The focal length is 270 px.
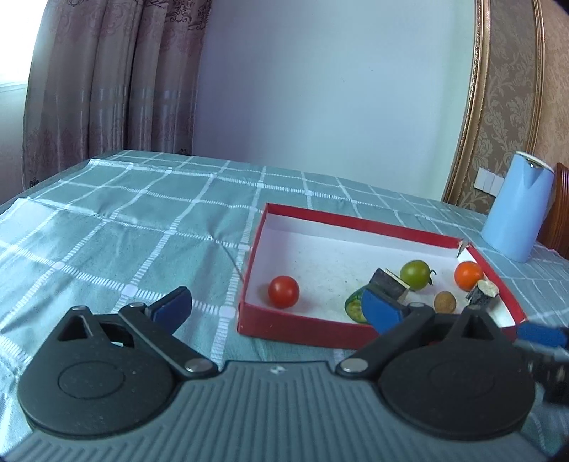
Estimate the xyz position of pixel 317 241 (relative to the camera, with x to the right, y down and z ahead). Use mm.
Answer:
(51, 21, 332)

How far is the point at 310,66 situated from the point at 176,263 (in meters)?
1.06

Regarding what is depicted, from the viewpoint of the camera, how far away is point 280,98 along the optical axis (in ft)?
3.53

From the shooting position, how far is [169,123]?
1.10 m

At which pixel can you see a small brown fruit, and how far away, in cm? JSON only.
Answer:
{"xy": [445, 302], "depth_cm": 22.5}

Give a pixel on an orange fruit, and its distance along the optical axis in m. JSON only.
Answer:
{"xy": [468, 274], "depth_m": 0.267}

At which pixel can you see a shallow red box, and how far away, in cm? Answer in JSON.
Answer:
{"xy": [285, 325], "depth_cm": 17.4}

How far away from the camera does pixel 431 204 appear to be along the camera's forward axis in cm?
63.3

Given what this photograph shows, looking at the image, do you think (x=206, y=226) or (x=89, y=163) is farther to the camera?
(x=89, y=163)

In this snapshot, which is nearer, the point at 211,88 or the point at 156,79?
the point at 156,79

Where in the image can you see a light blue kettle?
(517, 208)

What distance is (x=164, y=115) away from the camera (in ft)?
3.44

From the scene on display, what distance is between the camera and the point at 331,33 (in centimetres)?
90.2

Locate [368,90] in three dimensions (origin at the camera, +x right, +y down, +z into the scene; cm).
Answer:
(38.0, -56.5, 96.4)

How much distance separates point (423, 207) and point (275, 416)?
0.65 metres

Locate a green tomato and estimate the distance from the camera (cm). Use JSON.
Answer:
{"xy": [414, 274], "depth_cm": 25.6}

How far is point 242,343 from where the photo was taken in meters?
0.18

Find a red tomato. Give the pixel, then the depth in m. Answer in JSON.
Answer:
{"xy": [283, 291], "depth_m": 0.211}

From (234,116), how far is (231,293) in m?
1.11

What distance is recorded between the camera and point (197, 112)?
1194 mm

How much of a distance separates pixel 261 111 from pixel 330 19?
54.3 centimetres

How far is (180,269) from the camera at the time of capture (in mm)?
240

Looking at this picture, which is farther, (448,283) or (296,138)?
(296,138)
